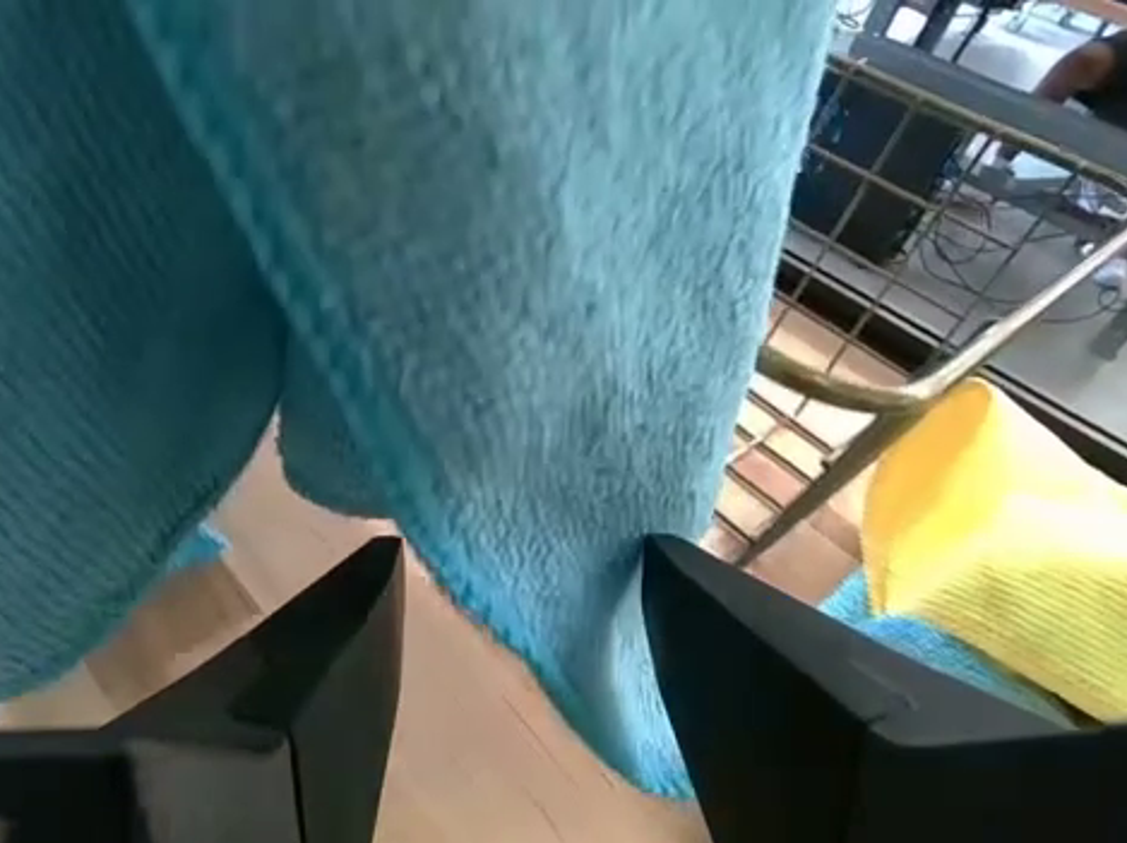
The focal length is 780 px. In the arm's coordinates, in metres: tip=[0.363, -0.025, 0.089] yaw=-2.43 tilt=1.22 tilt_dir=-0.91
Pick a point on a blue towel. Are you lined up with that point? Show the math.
Blue towel: at (388, 217)
Spot straight below the gripper: (530, 566)
Gap right in the image ≈ -0.024 m
Gap up in the image ≈ -0.005 m, ignoring height (the point only appears above the landing spot because of the viewpoint)
Image right, in the arm's axes = (cos(yaw), sin(yaw)) = (cos(-2.43), sin(-2.43)) = (-0.757, -0.653)
Image up, in the arm's axes = (-sin(yaw), cos(yaw)) = (0.653, -0.757)
Move = gap right × image right + gap up × image up = -0.024 × (-0.757, -0.653) + (-0.005) × (0.653, -0.757) = (0.015, 0.019) m
Target = tip + move = (0.363, -0.025) + (0.015, 0.019) = (0.378, -0.006) m
Distance to move = √(0.015² + 0.019²) = 0.024 m
Lined up (within 0.02 m)? 0.024 ≥ 0.02, so no
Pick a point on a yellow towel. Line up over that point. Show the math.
Yellow towel: at (1024, 553)
Spot straight below the gripper: (530, 566)
Gap right in the image ≈ 0.152 m
Gap up in the image ≈ 0.066 m
Image right, in the arm's axes = (cos(yaw), sin(yaw)) = (cos(-2.43), sin(-2.43)) = (-0.757, -0.653)
Image up, in the arm's axes = (-sin(yaw), cos(yaw)) = (0.653, -0.757)
Move = gap right × image right + gap up × image up = 0.152 × (-0.757, -0.653) + 0.066 × (0.653, -0.757) = (-0.072, -0.149) m
Target = tip + move = (0.363, -0.025) + (-0.072, -0.149) = (0.291, -0.174) m
Distance to move = √((-0.072)² + (-0.149)²) = 0.165 m
Lined up before the move (within 0.02 m)? 0.165 ≥ 0.02, so no
